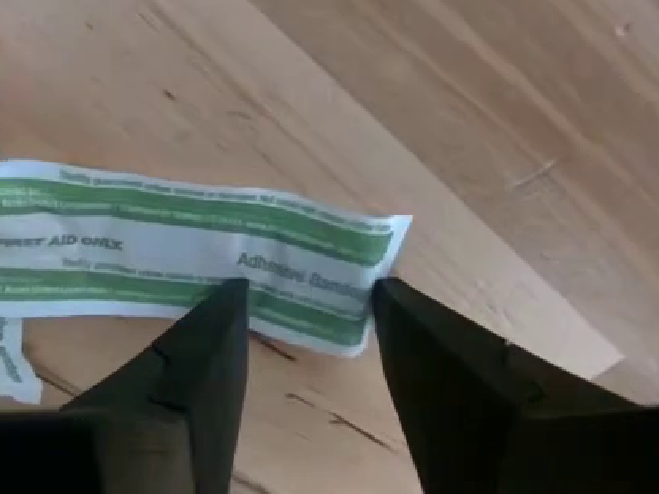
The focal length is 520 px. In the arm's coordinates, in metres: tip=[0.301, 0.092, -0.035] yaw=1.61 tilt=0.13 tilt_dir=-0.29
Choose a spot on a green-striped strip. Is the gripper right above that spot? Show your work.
Green-striped strip: pixel (354, 249)
Going straight down, the gripper lands at: (319, 297)
Gap right in the image ≈ 0.006 m
Gap up in the image ≈ 0.013 m
Image right, in the arm's axes = (cos(yaw), sin(yaw)) = (cos(1.61), sin(1.61)) = (-0.039, 0.999)
Image up, in the arm's axes = (-sin(yaw), cos(yaw)) = (-0.999, -0.039)
Move = gap right × image right + gap up × image up = 0.006 × (-0.039, 0.999) + 0.013 × (-0.999, -0.039) = (-0.013, 0.005) m
Target = tip + move = (0.301, 0.092) + (-0.013, 0.005) = (0.288, 0.097) m
Length of the move = √((-0.013)² + 0.005²) = 0.014 m
Lined up (within 0.02 m)? 0.014 < 0.02, so yes
